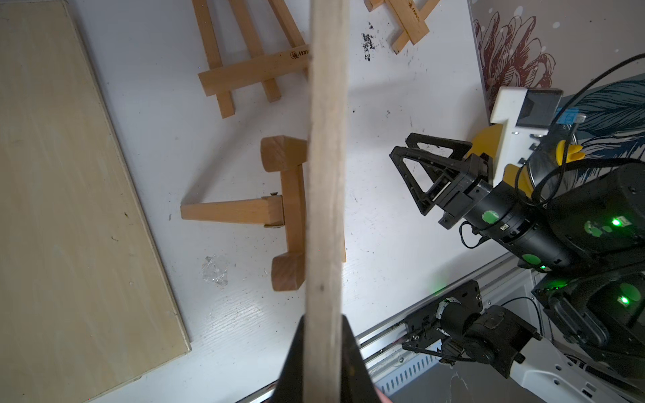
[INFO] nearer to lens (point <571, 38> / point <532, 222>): point <532, 222>
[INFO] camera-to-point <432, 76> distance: 19 in
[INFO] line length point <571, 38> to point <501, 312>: 19 in
